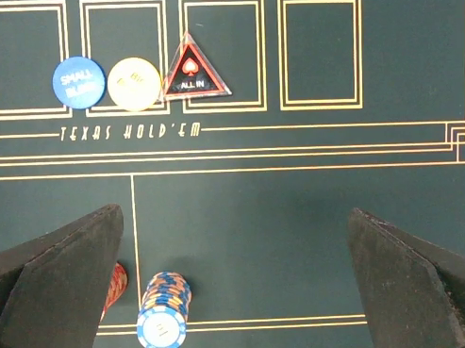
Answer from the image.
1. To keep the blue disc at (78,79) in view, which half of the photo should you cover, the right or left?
right
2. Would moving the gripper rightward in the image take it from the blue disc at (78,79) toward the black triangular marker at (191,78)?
yes
